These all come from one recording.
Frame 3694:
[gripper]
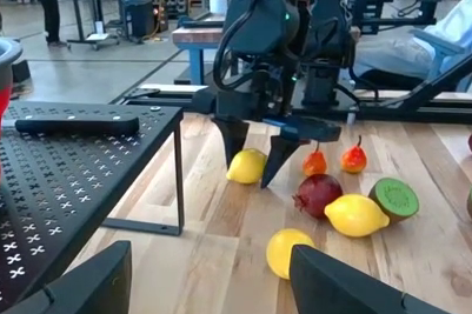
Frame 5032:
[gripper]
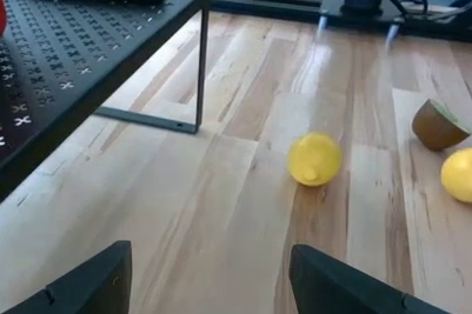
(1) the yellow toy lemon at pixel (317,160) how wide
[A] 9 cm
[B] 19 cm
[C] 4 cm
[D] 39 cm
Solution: [C] 4 cm
